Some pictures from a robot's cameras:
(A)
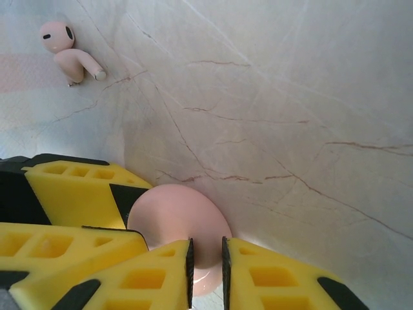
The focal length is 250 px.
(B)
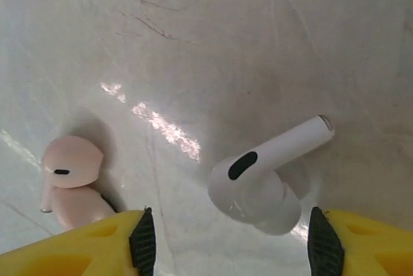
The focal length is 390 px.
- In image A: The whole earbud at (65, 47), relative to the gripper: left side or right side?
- Left.
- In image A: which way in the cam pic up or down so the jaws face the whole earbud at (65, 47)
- Up.
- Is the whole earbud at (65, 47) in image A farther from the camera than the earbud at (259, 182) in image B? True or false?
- True.
